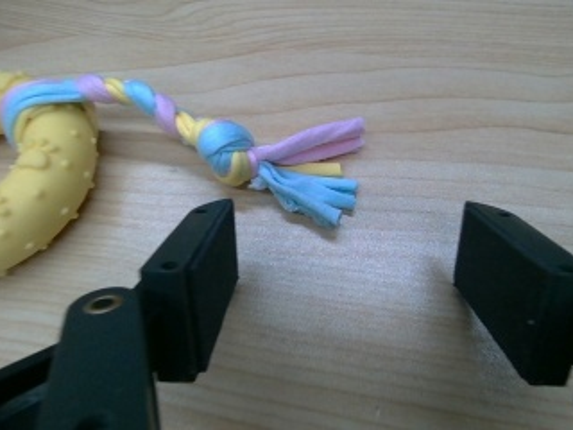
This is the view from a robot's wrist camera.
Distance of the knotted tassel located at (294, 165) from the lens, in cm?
Around 12.4 centimeters.
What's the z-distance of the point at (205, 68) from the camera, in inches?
6.0 inches.
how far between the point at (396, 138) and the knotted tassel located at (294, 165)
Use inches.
1.5 inches
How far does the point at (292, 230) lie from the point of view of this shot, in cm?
About 11.8 centimeters.
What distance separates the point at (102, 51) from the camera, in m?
The depth is 0.161 meters.
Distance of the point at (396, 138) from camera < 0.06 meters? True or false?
False.
